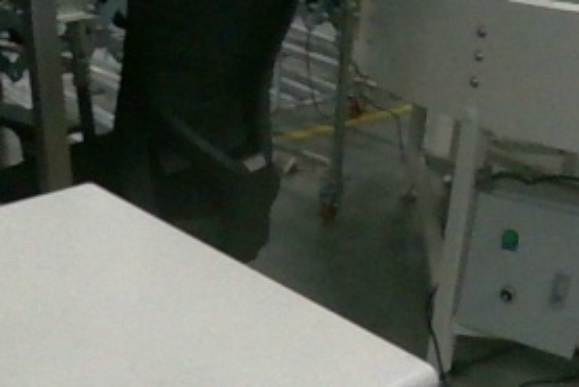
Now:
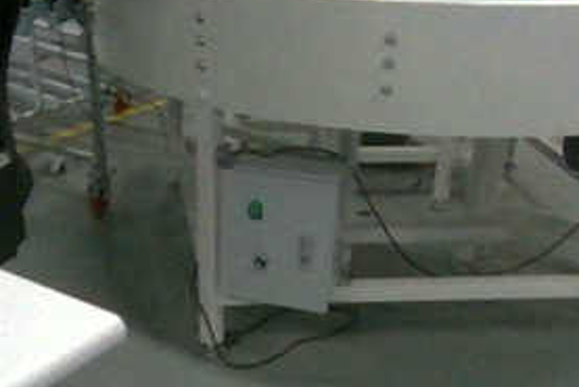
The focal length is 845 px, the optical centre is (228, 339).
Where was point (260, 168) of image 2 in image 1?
[522, 196]
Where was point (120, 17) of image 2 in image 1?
[389, 25]
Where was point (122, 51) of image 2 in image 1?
[386, 59]
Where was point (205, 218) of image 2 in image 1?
[453, 242]
